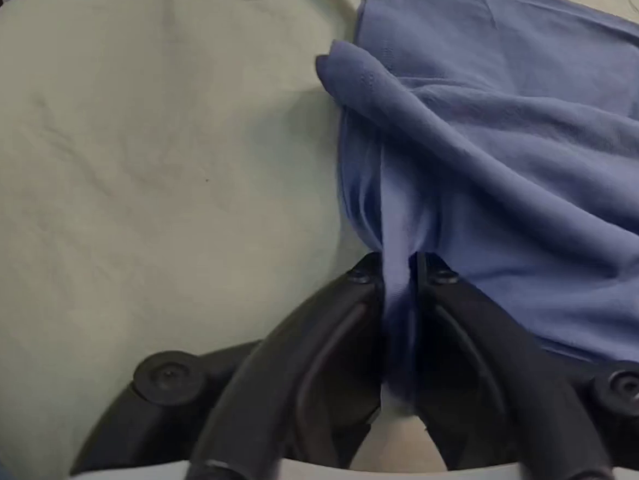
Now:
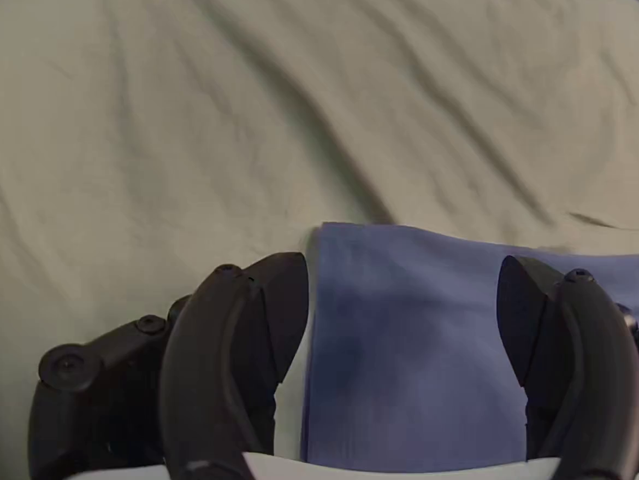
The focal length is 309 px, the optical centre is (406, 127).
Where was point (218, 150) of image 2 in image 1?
[258, 26]
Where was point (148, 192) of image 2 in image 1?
[191, 58]
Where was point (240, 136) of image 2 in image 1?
[278, 17]
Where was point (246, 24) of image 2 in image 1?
out of view
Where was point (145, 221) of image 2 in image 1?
[184, 77]
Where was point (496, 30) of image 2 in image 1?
out of view
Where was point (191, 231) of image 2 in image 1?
[227, 78]
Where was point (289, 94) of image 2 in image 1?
out of view
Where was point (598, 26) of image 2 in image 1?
out of view
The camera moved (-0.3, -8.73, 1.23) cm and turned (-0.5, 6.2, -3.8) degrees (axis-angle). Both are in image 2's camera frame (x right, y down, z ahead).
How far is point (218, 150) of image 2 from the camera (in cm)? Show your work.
Match in image 1: (258, 26)
Lens distortion: too large to triangulate
Depth ≈ 15.5 cm
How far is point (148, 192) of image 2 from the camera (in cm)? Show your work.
Match in image 1: (191, 58)
Lens distortion: too large to triangulate
Depth ≈ 12.8 cm
